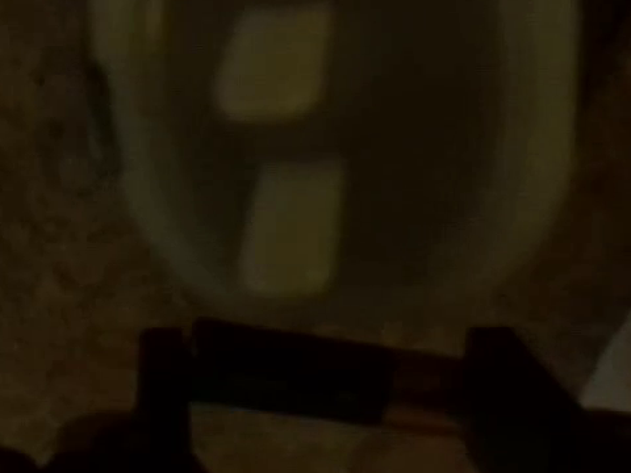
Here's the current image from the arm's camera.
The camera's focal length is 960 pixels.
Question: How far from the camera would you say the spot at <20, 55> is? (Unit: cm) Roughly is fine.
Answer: About 17 centimetres.

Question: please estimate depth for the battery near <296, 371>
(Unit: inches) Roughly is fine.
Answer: The battery near <296, 371> sits about 6 inches away.

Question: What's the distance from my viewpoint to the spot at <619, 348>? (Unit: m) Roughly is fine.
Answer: Estimated at 0.18 metres.

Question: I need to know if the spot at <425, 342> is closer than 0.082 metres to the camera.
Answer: no

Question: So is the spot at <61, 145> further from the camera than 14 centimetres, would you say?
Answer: yes

